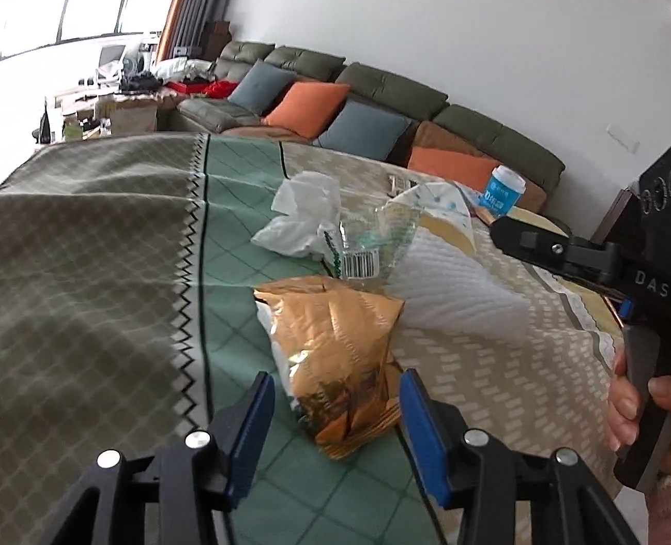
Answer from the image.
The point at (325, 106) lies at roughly 158.1cm from the camera.
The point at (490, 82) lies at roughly 134.1cm from the camera.
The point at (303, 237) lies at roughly 20.5cm from the camera.
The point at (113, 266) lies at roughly 13.9cm from the camera.
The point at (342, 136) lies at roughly 149.5cm from the camera.
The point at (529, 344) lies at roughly 20.2cm from the camera.
